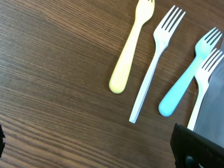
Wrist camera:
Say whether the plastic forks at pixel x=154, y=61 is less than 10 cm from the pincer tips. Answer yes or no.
No
